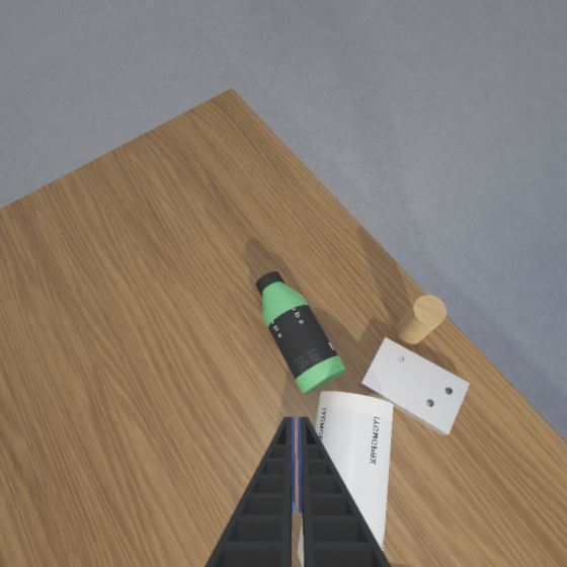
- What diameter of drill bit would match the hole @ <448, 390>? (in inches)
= 0.3
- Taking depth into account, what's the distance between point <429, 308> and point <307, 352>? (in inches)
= 4.8
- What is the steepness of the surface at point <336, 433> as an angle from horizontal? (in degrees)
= 29
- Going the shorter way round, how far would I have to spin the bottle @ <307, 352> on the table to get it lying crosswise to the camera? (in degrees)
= 62
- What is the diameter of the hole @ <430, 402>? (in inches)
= 0.3
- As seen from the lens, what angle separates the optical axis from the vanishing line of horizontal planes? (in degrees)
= 66
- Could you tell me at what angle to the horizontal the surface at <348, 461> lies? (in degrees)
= 8
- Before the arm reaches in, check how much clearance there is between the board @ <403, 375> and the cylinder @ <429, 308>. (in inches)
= 0.4
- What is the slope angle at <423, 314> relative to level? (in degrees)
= 1
